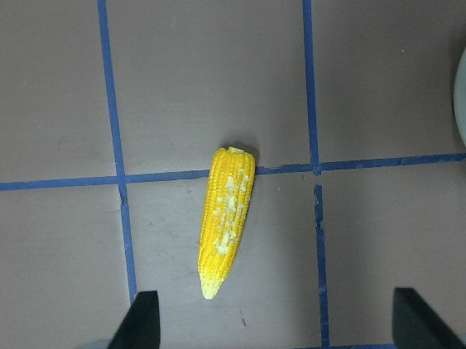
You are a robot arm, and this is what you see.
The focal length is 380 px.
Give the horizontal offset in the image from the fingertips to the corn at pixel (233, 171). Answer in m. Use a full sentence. For the fingers to line up with the corn at pixel (233, 171), the hand should shift 0.026 m to the left.
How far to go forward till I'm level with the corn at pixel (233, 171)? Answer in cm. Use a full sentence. The corn at pixel (233, 171) lies ahead of the gripper tips, along the gripper axis, by 26.5 cm.
